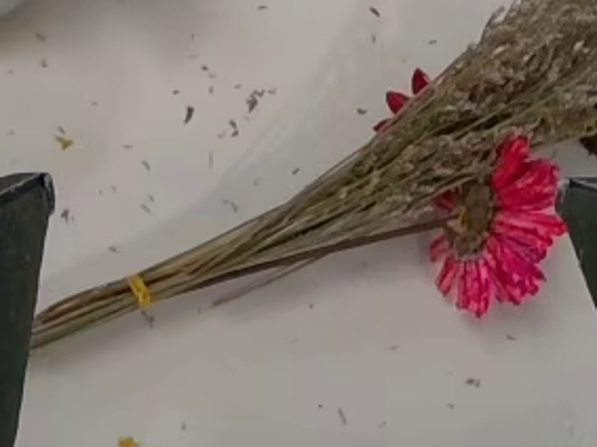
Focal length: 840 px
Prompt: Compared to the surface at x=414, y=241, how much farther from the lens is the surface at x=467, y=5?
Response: 0.057 meters

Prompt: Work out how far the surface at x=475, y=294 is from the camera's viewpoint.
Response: 0.258 meters

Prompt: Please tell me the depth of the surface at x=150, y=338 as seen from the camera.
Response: 0.254 meters

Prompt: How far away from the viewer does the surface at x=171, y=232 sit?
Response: 0.270 meters

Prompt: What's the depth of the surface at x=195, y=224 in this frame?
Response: 0.274 meters

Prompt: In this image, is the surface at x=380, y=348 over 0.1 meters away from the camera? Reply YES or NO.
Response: YES

